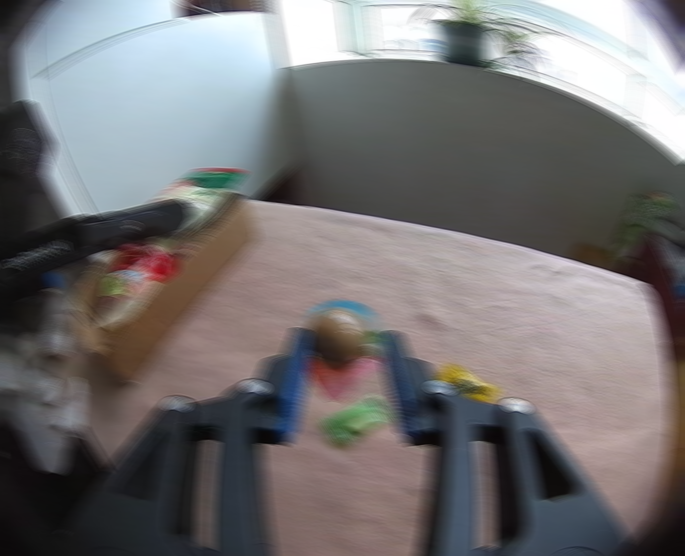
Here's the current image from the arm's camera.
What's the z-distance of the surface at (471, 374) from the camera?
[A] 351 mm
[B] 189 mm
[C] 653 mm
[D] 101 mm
[B]

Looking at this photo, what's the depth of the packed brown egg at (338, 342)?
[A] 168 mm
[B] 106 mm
[B]

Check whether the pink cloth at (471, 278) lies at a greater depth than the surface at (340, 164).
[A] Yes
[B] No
[B]

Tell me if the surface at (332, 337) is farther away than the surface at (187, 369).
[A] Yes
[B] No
[B]

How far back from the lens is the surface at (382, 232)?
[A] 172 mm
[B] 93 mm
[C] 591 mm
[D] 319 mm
[D]

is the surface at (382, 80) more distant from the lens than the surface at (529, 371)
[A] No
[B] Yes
[B]

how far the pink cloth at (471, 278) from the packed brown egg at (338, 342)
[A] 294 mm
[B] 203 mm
[B]

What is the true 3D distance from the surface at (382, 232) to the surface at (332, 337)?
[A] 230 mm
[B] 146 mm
[A]

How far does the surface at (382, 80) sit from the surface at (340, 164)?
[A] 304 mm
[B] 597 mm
[A]

